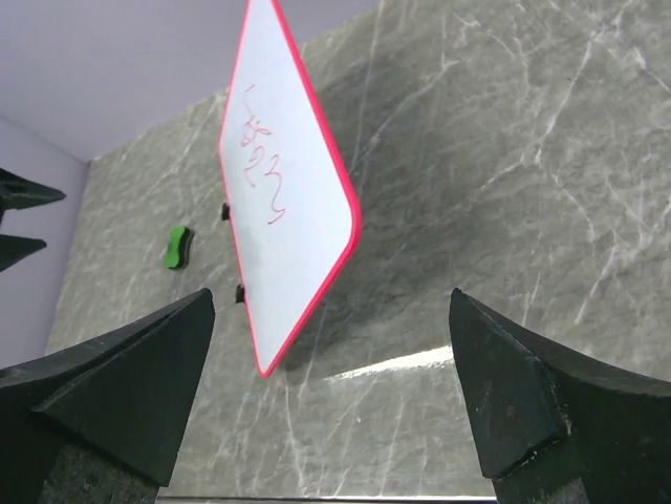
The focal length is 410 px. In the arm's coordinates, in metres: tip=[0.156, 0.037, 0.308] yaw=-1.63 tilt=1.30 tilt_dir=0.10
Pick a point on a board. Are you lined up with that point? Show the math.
Board: at (289, 242)
Spot straight below the gripper: (498, 373)
Offset right in the image ~ -0.155 m
Offset up in the image ~ 0.120 m
Image right, in the arm's axes = (cos(yaw), sin(yaw)) = (cos(-1.63), sin(-1.63)) = (-0.059, -0.998)
Image up, in the arm's axes = (-sin(yaw), cos(yaw)) = (0.998, -0.059)
Move = offset right * image right + offset up * image up = -0.155 * (-0.059, -0.998) + 0.120 * (0.998, -0.059) = (0.129, 0.148) m
Target = tip + move = (0.156, 0.037) + (0.129, 0.148) = (0.285, 0.185) m
Length of the move = sqrt(0.129**2 + 0.148**2) = 0.196 m
Lined up (within 0.02 m)? 0.196 >= 0.02, so no
